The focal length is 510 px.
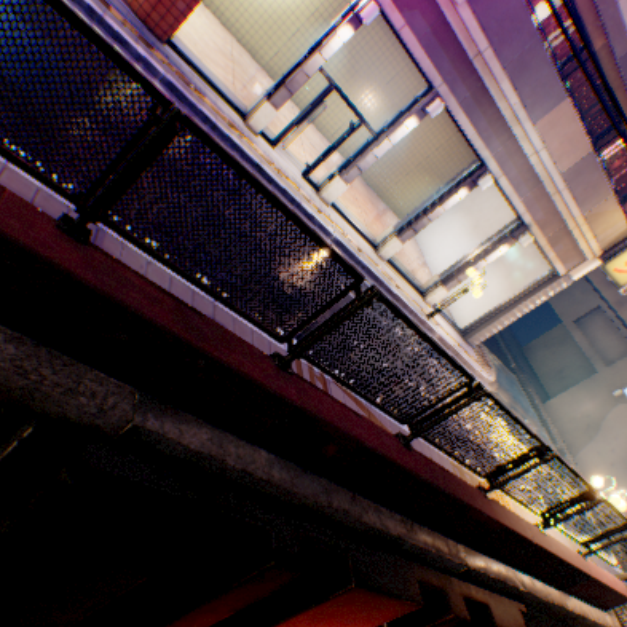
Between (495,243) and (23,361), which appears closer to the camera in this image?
(23,361)

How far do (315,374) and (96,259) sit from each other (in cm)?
462

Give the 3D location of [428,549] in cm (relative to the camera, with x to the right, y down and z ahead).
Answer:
(168, 346, 705)

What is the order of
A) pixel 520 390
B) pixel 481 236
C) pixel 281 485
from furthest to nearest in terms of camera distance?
pixel 520 390 > pixel 481 236 > pixel 281 485

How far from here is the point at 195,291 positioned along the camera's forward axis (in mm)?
7038

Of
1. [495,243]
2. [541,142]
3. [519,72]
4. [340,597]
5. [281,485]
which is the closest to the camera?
[281,485]

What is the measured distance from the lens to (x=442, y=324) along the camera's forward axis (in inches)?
737

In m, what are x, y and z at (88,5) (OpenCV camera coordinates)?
(-4.19, -5.72, 10.52)

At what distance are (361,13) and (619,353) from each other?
22.1m

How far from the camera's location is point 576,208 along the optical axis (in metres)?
16.5

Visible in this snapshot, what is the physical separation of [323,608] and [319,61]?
12107mm

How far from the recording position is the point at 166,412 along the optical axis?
15.9ft

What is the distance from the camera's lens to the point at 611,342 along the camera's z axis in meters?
26.6

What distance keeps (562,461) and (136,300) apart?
710 centimetres

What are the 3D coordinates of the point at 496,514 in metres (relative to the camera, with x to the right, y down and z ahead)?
(2.95, 3.25, 7.76)

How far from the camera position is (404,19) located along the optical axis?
12797 millimetres

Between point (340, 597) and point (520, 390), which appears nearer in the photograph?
point (340, 597)

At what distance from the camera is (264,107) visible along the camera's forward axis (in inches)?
539

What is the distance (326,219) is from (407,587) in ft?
33.7

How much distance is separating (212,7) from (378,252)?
1026 cm

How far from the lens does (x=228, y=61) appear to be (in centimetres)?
1696

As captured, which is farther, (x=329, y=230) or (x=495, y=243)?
(x=495, y=243)

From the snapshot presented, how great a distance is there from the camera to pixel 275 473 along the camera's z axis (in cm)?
548
